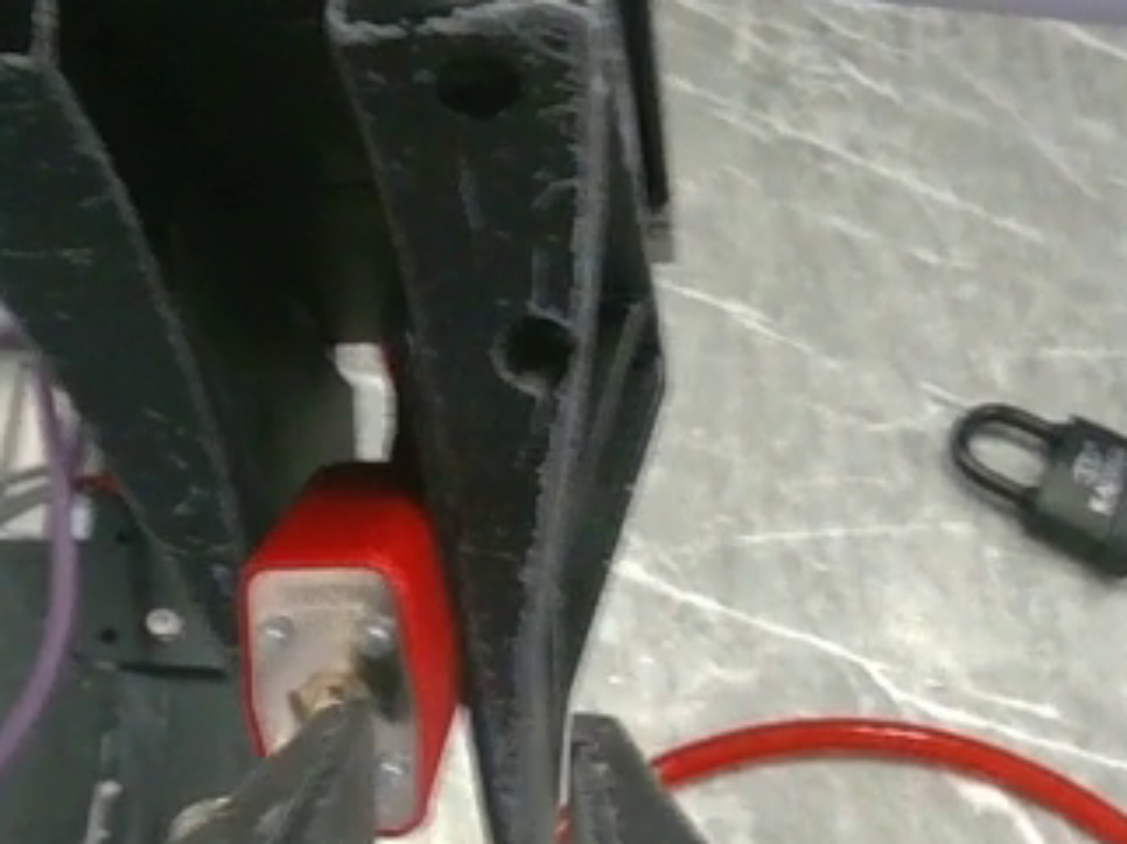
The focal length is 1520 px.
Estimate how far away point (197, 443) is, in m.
0.163
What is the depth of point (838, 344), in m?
0.657
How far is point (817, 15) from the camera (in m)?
0.730
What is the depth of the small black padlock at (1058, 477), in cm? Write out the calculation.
True size ≈ 5.3 cm
Endpoints: (1030, 533), (1087, 420)
Size in pixels = √((1087 − 1030)² + (533 − 420)²) = 127 px
Distance = focal length × true size ÷ size in pixels = 1520 × 5.3 ÷ 127 = 63.4 cm
